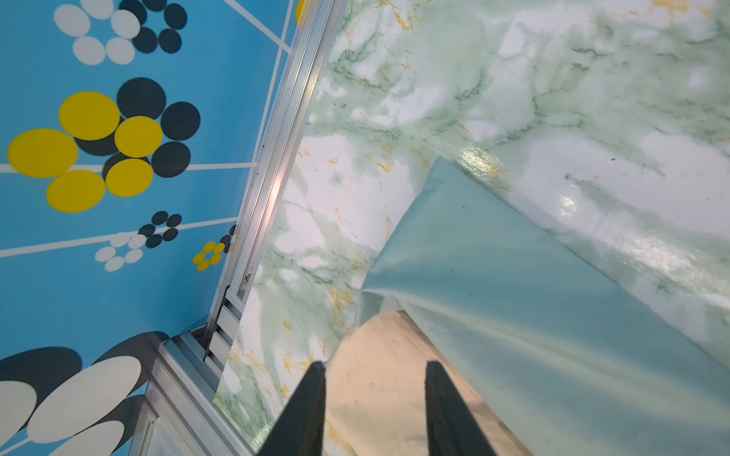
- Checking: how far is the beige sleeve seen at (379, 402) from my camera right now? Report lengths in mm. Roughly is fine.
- Looking through the camera, the beige sleeve seen at (379, 402) is about 172 mm away.
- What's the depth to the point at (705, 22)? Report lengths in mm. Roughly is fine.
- Along the camera's viewing axis, the point at (705, 22) is 118 mm out.
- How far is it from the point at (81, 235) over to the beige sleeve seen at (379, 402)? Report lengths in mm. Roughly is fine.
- The straight-line distance between the point at (81, 235) and the beige sleeve seen at (379, 402) is 218 mm.
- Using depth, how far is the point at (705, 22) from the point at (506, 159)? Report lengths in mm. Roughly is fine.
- distance from the point at (705, 22) to the point at (506, 159) is roughly 88 mm
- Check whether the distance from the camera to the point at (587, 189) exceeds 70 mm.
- yes
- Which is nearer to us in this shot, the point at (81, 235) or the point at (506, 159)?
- The point at (81, 235) and the point at (506, 159) differ in depth, and the closer of them is the point at (506, 159).
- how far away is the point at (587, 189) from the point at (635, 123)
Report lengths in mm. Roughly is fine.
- In the real scene, the point at (635, 123) and the point at (587, 189) are separated by 32 mm, point to point.
